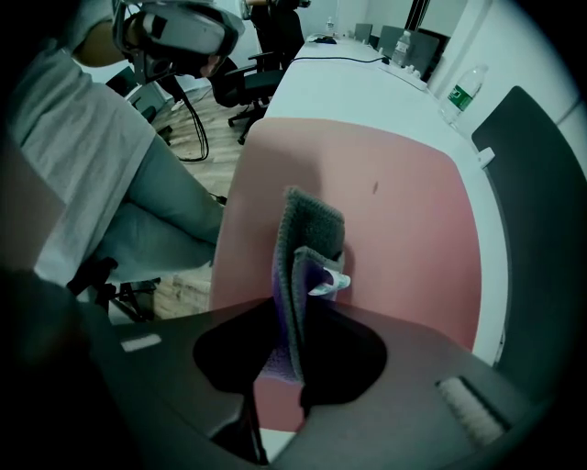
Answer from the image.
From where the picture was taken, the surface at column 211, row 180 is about 105.7 cm away.
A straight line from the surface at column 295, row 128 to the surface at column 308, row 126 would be 2.1 cm long.
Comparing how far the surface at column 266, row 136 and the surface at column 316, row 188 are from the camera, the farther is the surface at column 266, row 136.
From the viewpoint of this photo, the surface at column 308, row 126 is 18.0 cm away.
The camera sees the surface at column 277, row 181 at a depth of 15.4 cm.
